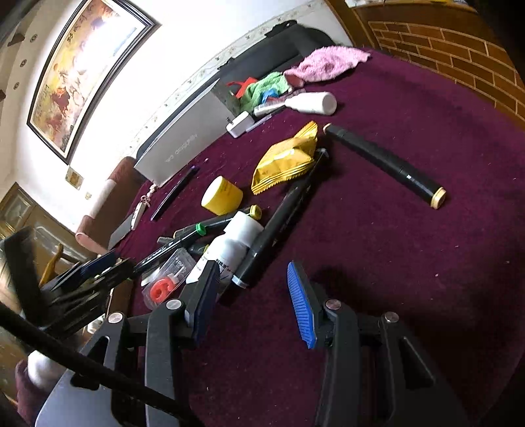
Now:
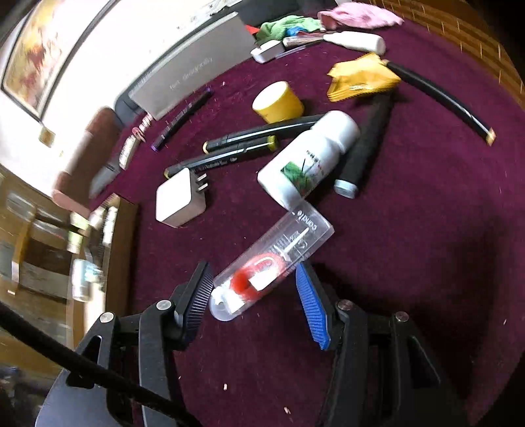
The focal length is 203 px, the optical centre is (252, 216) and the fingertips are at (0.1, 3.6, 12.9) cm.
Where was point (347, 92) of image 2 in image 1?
[266, 183]
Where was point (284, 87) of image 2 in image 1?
[220, 183]
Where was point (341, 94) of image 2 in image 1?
[262, 186]
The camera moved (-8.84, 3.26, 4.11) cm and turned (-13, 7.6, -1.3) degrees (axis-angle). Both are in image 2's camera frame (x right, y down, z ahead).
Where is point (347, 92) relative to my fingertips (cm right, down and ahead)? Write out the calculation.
Match in image 1: (266, 183)
Lens distortion: too large to triangulate
Estimated depth ~ 13.6 cm
Right of the camera ~ 8.2 cm
Down from the camera ~ -10.6 cm
Offset = (right, down, depth) - fingertips = (8.2, -10.6, 13.6) - (0.1, 3.6, 12.9) = (8.1, -14.2, 0.7) cm
Between the fingers? no
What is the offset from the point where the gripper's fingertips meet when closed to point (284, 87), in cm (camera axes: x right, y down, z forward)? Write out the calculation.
Match in image 1: (220, 183)
Lens distortion: too large to triangulate
Estimated depth ~ 15.3 cm
Right of the camera ~ 2.9 cm
Down from the camera ~ -11.5 cm
Offset = (right, down, depth) - fingertips = (2.9, -11.5, 15.3) - (0.1, 3.6, 12.9) = (2.8, -15.1, 2.4) cm
Between the fingers? no
